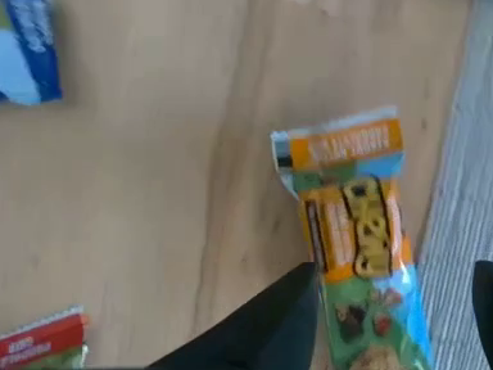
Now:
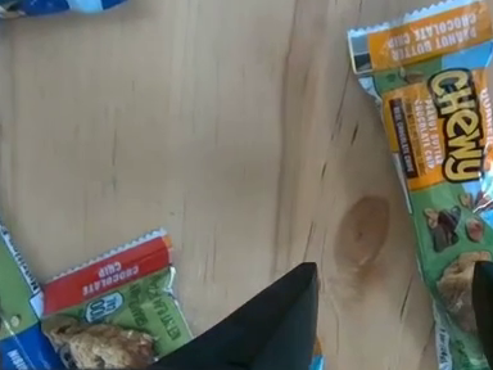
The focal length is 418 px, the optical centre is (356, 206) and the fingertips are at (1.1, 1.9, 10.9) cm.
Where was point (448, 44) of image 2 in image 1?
[363, 152]
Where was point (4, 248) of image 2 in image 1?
out of view
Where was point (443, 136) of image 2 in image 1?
[353, 236]
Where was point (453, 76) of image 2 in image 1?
[364, 183]
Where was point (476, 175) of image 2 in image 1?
[385, 272]
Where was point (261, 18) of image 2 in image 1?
[194, 115]
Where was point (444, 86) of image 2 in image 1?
[355, 191]
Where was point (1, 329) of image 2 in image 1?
out of view
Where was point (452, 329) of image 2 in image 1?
out of view
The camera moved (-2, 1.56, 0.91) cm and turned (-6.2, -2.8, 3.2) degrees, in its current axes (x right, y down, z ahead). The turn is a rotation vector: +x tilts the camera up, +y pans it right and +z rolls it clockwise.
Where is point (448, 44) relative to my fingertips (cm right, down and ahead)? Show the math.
Same point in image 1: (363, 152)
Lens distortion: small
Corrected for the turn = (363, 152) rotated by (6.2, 2.8, -3.2) degrees = (379, 104)
Shift in x = 379 − 448 = -69 px
Pixels from centre = 379 − 356 = 23 px
Depth = (focal length × move right − pixels from centre × move ahead) / shift = (418 × (-2) − 23 × 0.91) / (-69) = (-836 − 20.93) / (-69) = -856.93 / (-69) = 12.4 cm
Right of the camera = (x − centre x) × depth / focal length = (448 − 356) × 12.4 / 418 = 2.7 cm
Down from the camera = (y − centre y) × depth / focal length = (44 − 206) × 12.4 / 418 = -4.8 cm
Offset = (right, down, depth) − fingertips = (2.7, -4.8, 12.4) − (1.1, 1.9, 10.9) = (1.6, -6.7, 1.5) cm
Between the fingers? no
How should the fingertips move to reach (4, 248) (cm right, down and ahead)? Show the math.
Same point in image 1: out of view, so can't triangulate
Depth by eye ≈ 12.4 cm
Right of the camera ≈ -10.6 cm
Down from the camera ≈ 1.3 cm
Offset = (right, down, depth) − fingertips = (-10.6, 1.3, 12.4) − (1.1, 1.9, 10.9) = (-11.7, -0.6, 1.5) cm
Between the fingers? no
